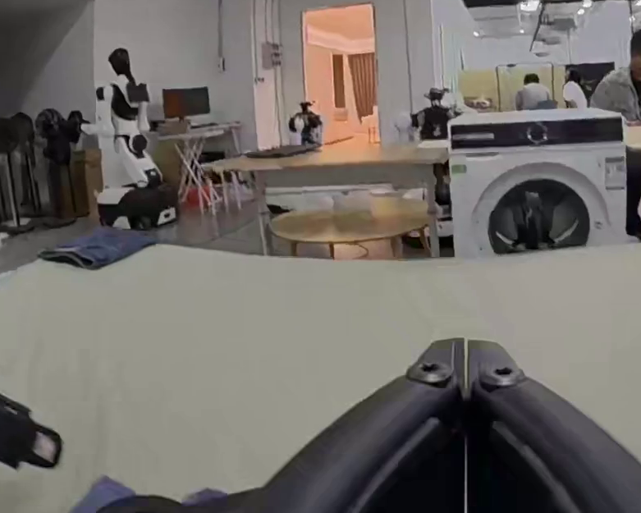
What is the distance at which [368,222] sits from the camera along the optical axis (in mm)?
2022

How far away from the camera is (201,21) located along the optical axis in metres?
6.080

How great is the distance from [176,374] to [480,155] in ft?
3.751

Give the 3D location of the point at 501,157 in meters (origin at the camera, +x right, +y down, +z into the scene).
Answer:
(0.575, -0.311, 1.390)

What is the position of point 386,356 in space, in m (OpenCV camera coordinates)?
(0.092, 0.150, 0.692)

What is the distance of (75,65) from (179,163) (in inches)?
67.62

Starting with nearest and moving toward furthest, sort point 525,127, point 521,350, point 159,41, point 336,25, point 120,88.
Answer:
point 521,350 < point 525,127 < point 120,88 < point 159,41 < point 336,25

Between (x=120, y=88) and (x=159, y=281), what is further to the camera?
(x=120, y=88)

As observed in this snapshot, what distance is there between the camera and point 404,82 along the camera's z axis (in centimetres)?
616.7

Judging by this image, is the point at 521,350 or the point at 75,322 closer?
the point at 521,350

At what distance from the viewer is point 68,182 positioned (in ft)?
15.569

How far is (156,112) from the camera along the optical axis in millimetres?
5663

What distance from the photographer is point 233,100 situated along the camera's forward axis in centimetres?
636.4

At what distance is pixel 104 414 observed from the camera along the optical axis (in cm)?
60.2

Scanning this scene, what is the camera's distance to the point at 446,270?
0.993 m

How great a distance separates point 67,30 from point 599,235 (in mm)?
5801

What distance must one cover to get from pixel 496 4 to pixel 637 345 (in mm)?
8432

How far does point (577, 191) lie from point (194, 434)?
4.345 ft

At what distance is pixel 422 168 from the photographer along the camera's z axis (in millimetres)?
1627

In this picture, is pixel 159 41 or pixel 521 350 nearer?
pixel 521 350

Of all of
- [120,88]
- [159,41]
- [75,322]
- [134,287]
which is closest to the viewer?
[75,322]

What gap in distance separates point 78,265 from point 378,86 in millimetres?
5854

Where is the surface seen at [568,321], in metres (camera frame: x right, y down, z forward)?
(0.384, 0.120, 0.676)
